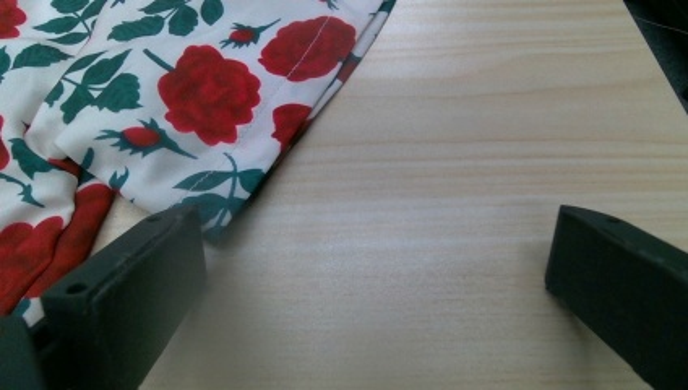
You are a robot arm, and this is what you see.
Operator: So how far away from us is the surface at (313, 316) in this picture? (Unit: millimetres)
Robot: From the lens, the surface at (313, 316) is about 92 millimeters away.
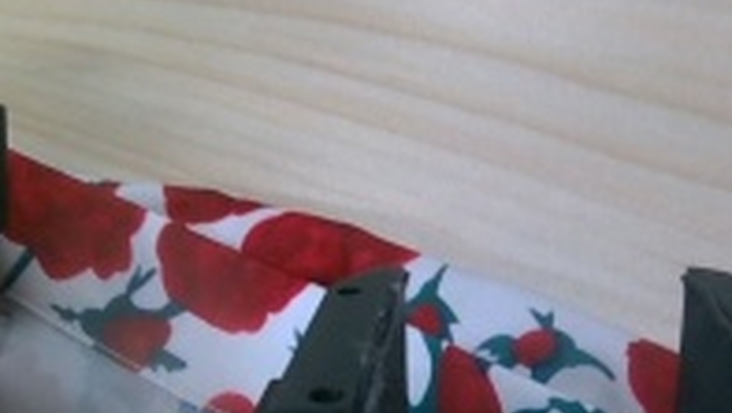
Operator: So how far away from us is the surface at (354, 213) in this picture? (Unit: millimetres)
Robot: From the lens, the surface at (354, 213) is about 173 millimeters away.
